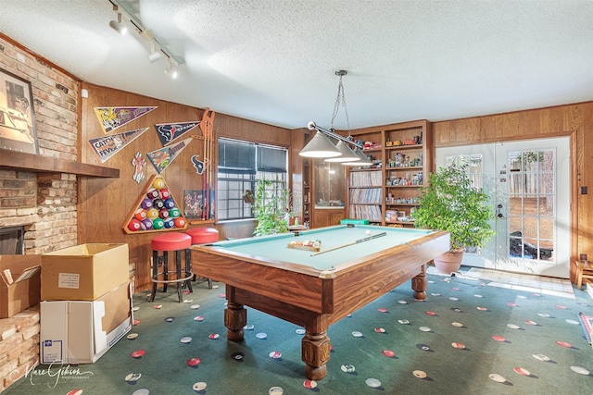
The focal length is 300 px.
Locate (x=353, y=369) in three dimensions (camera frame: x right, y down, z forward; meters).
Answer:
(0.39, 1.17, 2.06)

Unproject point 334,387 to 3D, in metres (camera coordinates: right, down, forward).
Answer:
(0.24, 1.18, 1.88)

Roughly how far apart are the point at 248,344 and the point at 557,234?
452 centimetres

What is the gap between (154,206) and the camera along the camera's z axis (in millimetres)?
3895

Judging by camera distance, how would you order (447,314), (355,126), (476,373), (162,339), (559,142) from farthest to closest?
(355,126) > (559,142) > (447,314) > (162,339) > (476,373)

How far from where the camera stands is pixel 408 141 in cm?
527

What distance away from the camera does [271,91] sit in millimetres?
3586

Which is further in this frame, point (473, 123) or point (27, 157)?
point (473, 123)

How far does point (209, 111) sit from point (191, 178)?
1027mm

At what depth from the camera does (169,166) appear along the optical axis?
4.05 m

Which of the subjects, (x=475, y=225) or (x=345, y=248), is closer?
(x=345, y=248)

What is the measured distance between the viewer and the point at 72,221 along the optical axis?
3250 mm

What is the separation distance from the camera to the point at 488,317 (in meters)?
2.93

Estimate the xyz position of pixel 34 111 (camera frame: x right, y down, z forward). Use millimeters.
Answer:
(-2332, -768, 2703)

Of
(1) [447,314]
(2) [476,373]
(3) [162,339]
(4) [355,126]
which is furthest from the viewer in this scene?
(4) [355,126]

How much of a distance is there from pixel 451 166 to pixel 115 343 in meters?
4.89

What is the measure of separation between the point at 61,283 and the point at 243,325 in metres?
1.37

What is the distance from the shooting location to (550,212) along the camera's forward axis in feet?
14.2

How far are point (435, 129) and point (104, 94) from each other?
4834 mm

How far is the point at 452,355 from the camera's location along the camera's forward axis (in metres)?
2.24

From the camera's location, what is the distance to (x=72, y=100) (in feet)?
10.5

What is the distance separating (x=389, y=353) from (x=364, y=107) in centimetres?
321

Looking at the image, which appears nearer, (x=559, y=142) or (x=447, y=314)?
(x=447, y=314)
